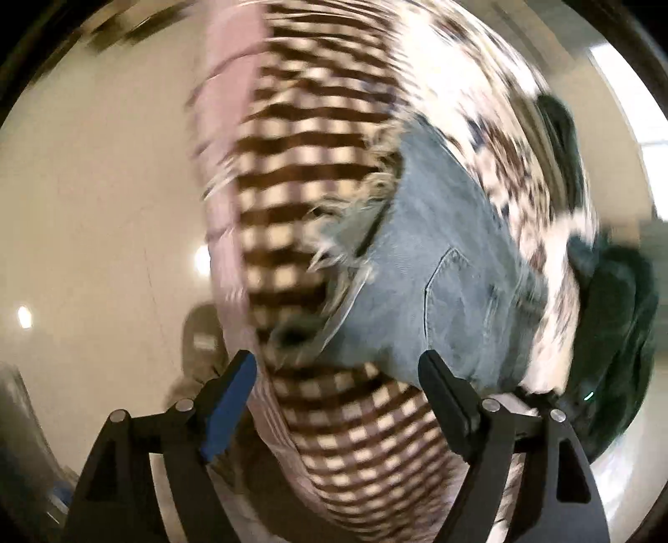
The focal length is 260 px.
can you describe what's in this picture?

a two-fingered gripper is reaching over a bed-like surface covered in brown and cream checked fabric with a pink edge. a piece of faded blue denim with frayed edges lies in the middle, with patterned fabric and dark green clothing beyond it. there's a shiny pale floor on the left and a bright window at the top right.

How far is the surface at (413, 447) from me, looking through this camera, in millimeters?

221

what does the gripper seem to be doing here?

it looks like it's handling or sorting clothes, maybe about to pick up the denim.

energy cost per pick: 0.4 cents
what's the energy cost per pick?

0.4 cents

From the camera's point of view, which is nearer: the jeans seen at (451, 267) or the checked cloth seen at (309, 138)?

checked cloth

